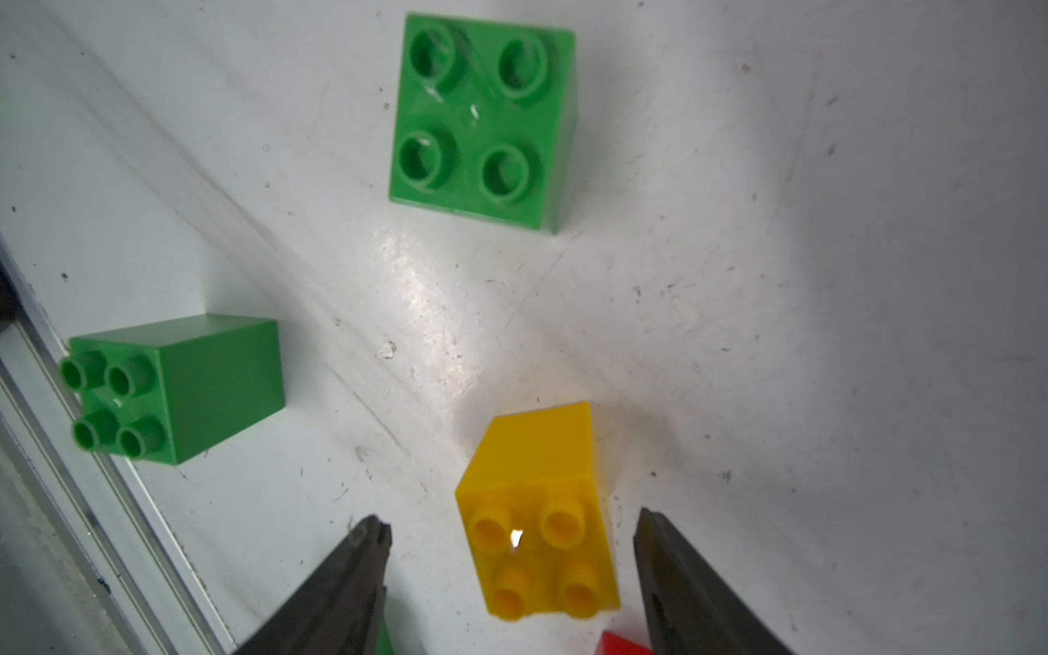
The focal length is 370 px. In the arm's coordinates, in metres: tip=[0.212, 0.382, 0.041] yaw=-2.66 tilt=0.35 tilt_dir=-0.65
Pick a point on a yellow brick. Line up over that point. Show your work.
Yellow brick: at (539, 510)
Spot straight below the gripper: (513, 537)
Gap right in the image ≈ 0.007 m
Gap up in the image ≈ 0.016 m
Image right, in the arm's axes = (cos(yaw), sin(yaw)) = (cos(-2.66), sin(-2.66)) = (-0.886, -0.463)
Image up, in the arm's axes = (-sin(yaw), cos(yaw)) = (0.463, -0.886)
Move = gap right · image right + gap up · image up = 0.007 · (-0.886, -0.463) + 0.016 · (0.463, -0.886) = (0.001, -0.017) m
New position = tip + move = (0.212, 0.382) + (0.001, -0.017) = (0.213, 0.365) m
Distance to move = √(0.001² + (-0.017)²) = 0.017 m
Lined up to begin with (within 0.02 m)? 0.017 < 0.02, so yes
